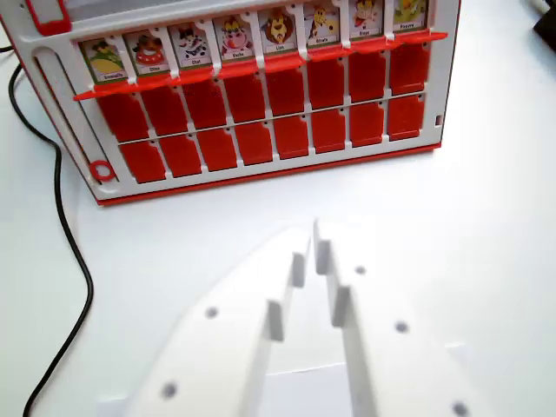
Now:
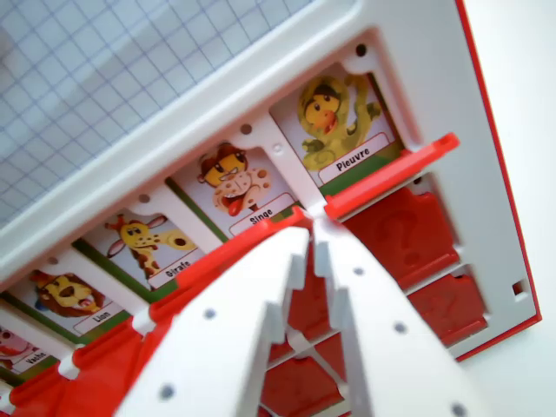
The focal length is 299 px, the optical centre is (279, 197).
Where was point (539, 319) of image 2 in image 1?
[439, 146]
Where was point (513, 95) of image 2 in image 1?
[468, 61]
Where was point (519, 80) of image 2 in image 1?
[474, 55]
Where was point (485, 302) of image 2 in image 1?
[422, 120]
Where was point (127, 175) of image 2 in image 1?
out of view
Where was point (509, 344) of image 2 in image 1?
[422, 156]
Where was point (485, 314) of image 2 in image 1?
[420, 128]
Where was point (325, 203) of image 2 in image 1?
[391, 36]
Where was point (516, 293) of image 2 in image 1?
[436, 124]
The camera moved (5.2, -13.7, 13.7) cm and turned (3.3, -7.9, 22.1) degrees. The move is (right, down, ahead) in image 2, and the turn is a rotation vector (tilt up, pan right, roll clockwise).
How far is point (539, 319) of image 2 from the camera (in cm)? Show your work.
Same point in image 1: (439, 146)
Lens distortion: small
Corrected for the turn = (439, 146) rotated by (-3.3, 7.9, -22.1) degrees = (462, 91)
Shift in y = 91 − 319 = -228 px
Pixels from centre = 91 − 197 = -106 px
Depth = (focal length × move down − pixels from centre × move ahead) ÷ shift = (299 × (-13.7) − (-106) × 13.7) ÷ (-228) = (-4096.3 − (-1452.2)) ÷ (-228) = -2644.1 ÷ (-228) = 11.6 cm
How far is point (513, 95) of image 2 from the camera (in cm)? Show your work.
Same point in image 1: (468, 61)
Lens distortion: small
Corrected for the turn = (468, 61) rotated by (-3.3, 7.9, -22.1) degrees = (454, -2)
Shift in y = -2 − 95 = -97 px
Pixels from centre = -2 − 197 = -199 px
Depth = (focal length × move down − pixels from centre × move ahead) ÷ shift = (299 × (-13.7) − (-199) × 13.7) ÷ (-97) = (-4096.3 − (-2726.3)) ÷ (-97) = -1370 ÷ (-97) = 14.1 cm
